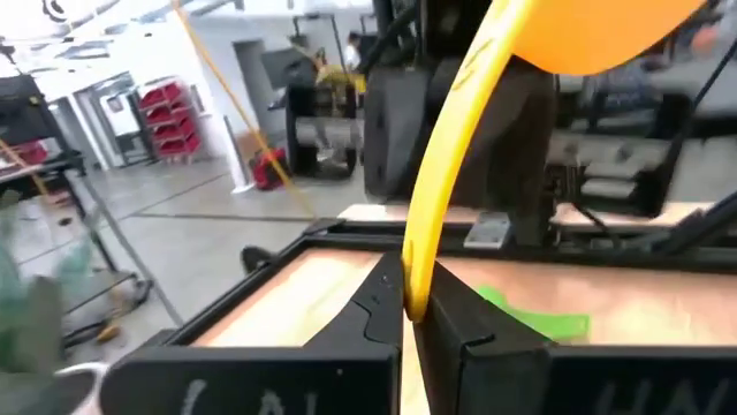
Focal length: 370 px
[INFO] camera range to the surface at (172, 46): 4.5 meters
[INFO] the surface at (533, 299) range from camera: 0.4 meters
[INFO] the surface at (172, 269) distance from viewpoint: 2.5 meters
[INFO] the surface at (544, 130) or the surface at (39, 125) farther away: the surface at (39, 125)
